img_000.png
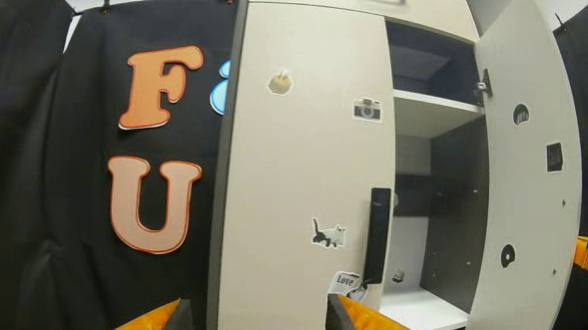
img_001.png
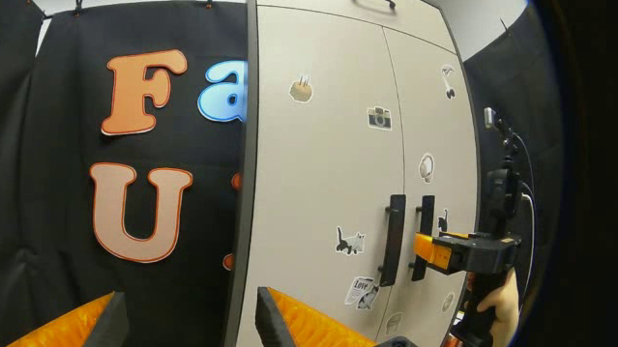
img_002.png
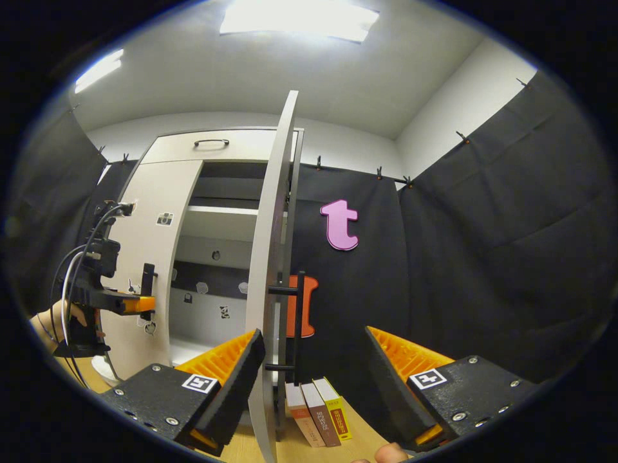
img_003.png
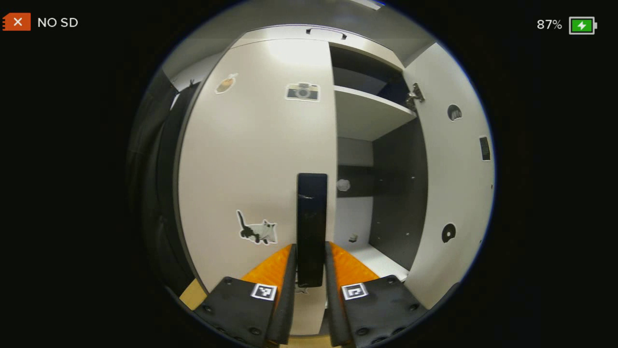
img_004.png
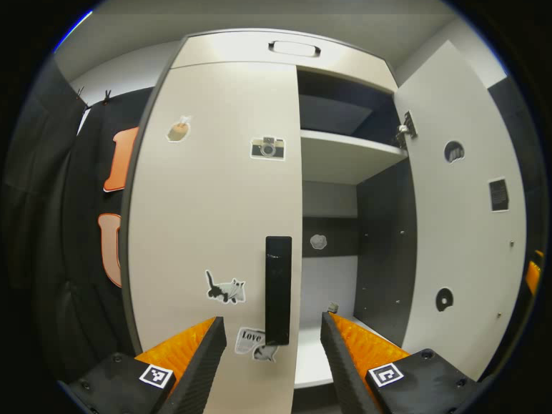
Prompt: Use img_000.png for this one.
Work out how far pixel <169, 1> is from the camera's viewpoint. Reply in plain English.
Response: Relative to the camera, pixel <169, 1> sits at a depth of 41.8 inches.

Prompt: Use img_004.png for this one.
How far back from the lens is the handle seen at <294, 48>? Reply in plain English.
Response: The z-distance from the camera to the handle seen at <294, 48> is 13.0 inches.

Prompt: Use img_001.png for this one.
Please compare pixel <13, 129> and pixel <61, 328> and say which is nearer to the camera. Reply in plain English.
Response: Checking pixel <13, 129> against pixel <61, 328>, the one with less depth is pixel <61, 328>.

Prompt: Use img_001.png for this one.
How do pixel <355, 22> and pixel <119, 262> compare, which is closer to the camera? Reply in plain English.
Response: Between pixel <355, 22> and pixel <119, 262>, the one closer to the camera is pixel <355, 22>.

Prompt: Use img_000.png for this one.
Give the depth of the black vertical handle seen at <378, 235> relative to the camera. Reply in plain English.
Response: The black vertical handle seen at <378, 235> is at a depth of 17.0 inches.

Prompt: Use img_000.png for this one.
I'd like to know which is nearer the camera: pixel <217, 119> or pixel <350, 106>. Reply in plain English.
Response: When pixel <217, 119> and pixel <350, 106> are compared by distance to the camera, the closer is pixel <350, 106>.

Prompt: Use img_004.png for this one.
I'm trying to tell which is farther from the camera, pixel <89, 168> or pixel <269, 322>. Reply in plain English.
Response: Depth comparison of pixel <89, 168> and pixel <269, 322>: the farther is pixel <89, 168>.

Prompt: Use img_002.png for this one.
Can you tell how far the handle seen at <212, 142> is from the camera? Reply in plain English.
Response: Relative to the camera, the handle seen at <212, 142> sits at a depth of 15.7 inches.

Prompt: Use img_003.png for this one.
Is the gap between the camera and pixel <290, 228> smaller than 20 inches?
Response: yes

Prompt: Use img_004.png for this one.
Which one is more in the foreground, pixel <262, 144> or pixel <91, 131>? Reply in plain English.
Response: Of the two, pixel <262, 144> and pixel <91, 131>, the one nearest the camera is pixel <262, 144>.

